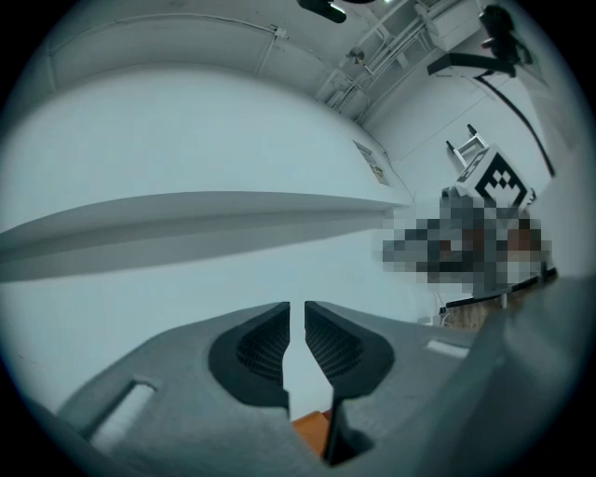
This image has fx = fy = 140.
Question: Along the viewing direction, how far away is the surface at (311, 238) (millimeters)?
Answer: about 691 millimetres

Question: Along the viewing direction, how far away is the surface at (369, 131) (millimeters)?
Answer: about 1718 millimetres

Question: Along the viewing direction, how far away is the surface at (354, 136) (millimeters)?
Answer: about 1247 millimetres

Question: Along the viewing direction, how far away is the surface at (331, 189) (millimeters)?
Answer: about 623 millimetres

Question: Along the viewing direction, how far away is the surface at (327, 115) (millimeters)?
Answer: about 1113 millimetres

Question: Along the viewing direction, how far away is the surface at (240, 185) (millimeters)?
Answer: about 399 millimetres

